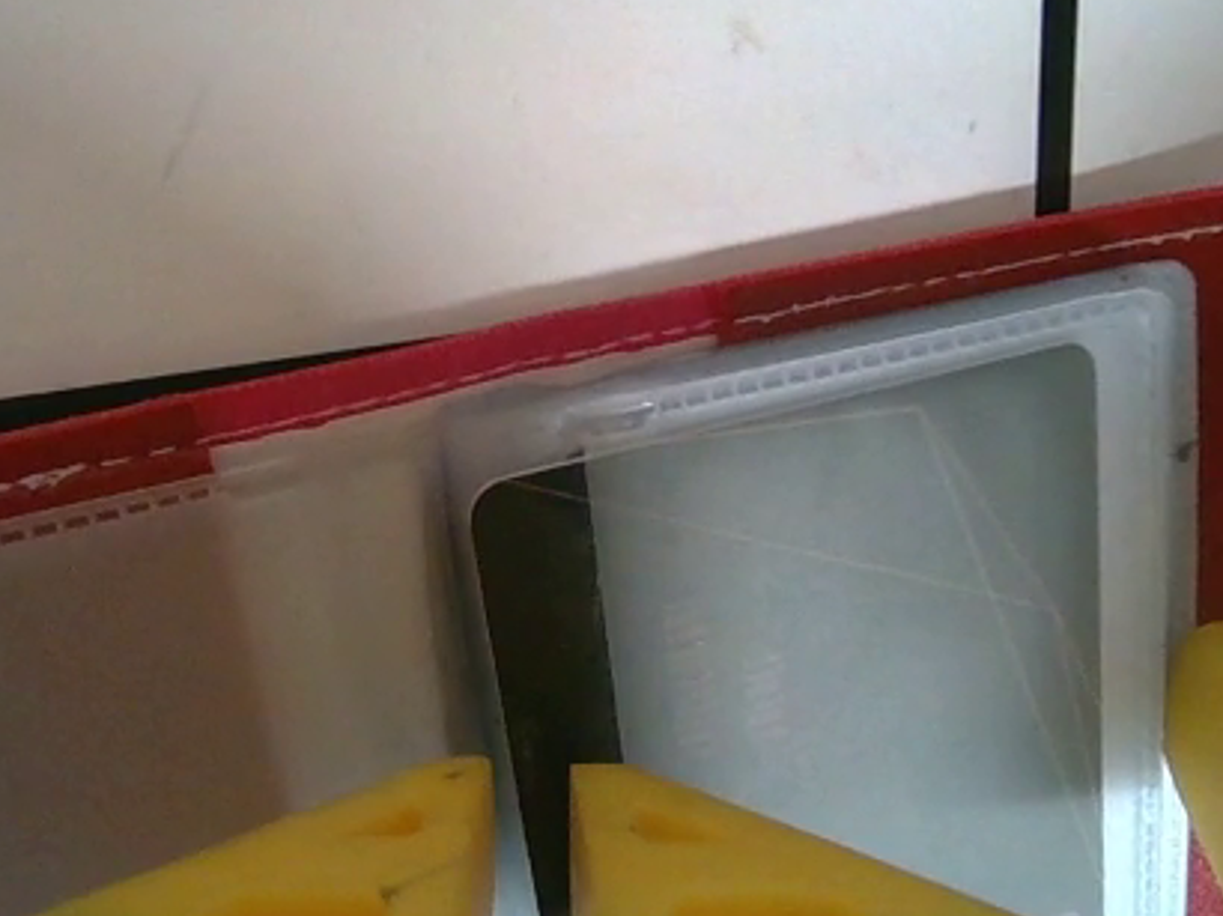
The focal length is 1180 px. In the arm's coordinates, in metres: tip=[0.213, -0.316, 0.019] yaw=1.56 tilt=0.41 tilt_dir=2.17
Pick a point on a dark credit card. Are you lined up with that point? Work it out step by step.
Dark credit card: pixel (526, 592)
Spot straight below the gripper: (507, 780)
Gap right in the image ~ 0.002 m
Gap up in the image ~ 0.016 m
Image right, in the arm's axes = (cos(yaw), sin(yaw)) = (cos(1.56), sin(1.56)) = (0.011, 1.000)
Image up, in the arm's axes = (-sin(yaw), cos(yaw)) = (-1.000, 0.011)
Move = gap right * image right + gap up * image up = 0.002 * (0.011, 1.000) + 0.016 * (-1.000, 0.011) = (-0.016, 0.002) m
New position = tip + move = (0.213, -0.316) + (-0.016, 0.002) = (0.197, -0.314) m
Distance to move = sqrt((-0.016)**2 + 0.002**2) = 0.016 m
Lined up (within 0.02 m)? 0.016 < 0.02, so yes
